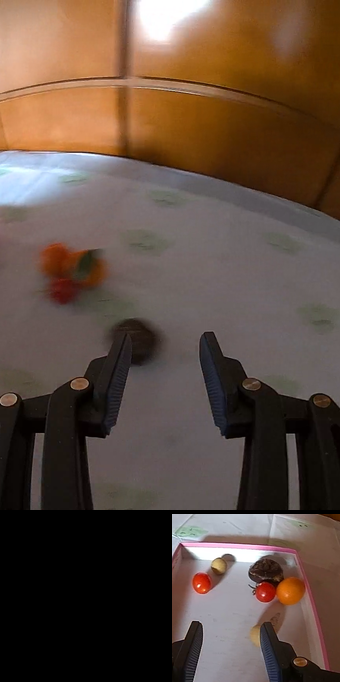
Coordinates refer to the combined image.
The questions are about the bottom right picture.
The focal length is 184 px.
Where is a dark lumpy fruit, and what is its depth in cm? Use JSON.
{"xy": [266, 571], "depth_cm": 24.1}
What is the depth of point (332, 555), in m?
0.328
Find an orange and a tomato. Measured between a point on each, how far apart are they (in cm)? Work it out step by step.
Orange: pixel (291, 591), depth ≈ 21.5 cm
Tomato: pixel (265, 591), depth ≈ 22.2 cm
Offset across the image ≈ 3.1 cm
Depth offset = 22.2 - 21.5 = 0.7 cm
Straight-line distance = √(offset across the image² + depth offset²) = √(3.1² + 0.7²) = 3.2 cm
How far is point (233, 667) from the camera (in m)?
0.175
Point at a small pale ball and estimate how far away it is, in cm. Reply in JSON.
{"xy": [219, 566], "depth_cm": 25.8}
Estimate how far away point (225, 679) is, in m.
0.165
